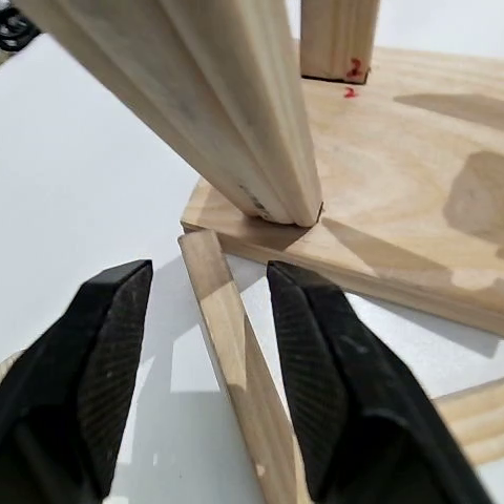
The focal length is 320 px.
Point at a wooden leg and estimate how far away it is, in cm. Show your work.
Pixel: (336, 26)
Edges: (301, 40), (373, 42)
Size in pixels = sqrt((373 - 301)^2 + (42 - 40)^2) = 72 px
Physical size ≈ 3.5 cm
Distance = focal length * physical size / size in pixels = 320 * 3.5 / 72 = 15.6 cm
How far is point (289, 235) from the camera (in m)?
0.15
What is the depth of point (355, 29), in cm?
15.4
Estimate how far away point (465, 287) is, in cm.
13.2
